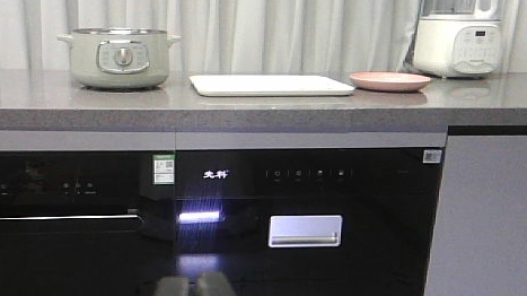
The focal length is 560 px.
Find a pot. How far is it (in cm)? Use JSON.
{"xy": [124, 59], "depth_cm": 127.5}
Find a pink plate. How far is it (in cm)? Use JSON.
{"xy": [383, 81], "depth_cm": 134.9}
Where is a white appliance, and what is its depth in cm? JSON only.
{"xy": [457, 43], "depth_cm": 157.2}
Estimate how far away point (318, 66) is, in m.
1.786
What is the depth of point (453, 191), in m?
1.247
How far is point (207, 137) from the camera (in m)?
1.164
